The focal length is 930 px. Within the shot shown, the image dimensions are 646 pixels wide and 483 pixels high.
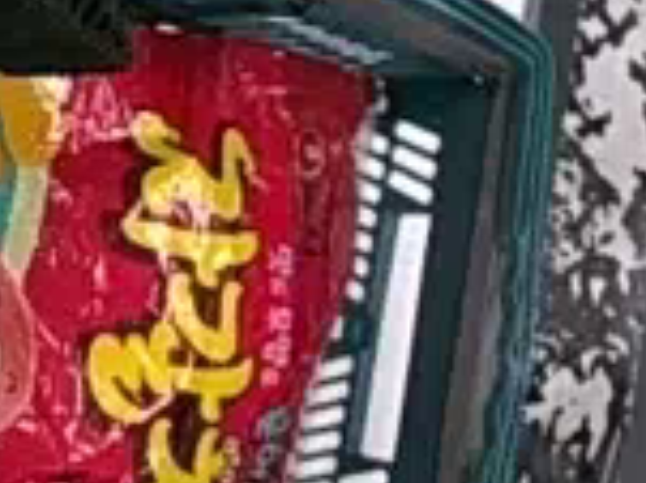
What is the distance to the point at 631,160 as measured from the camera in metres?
1.921

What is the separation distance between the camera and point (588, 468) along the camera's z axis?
1.876m

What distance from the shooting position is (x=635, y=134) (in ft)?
6.341

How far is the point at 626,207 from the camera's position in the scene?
1.923 metres

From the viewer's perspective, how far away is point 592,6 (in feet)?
5.937

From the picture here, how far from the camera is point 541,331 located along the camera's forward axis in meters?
1.757
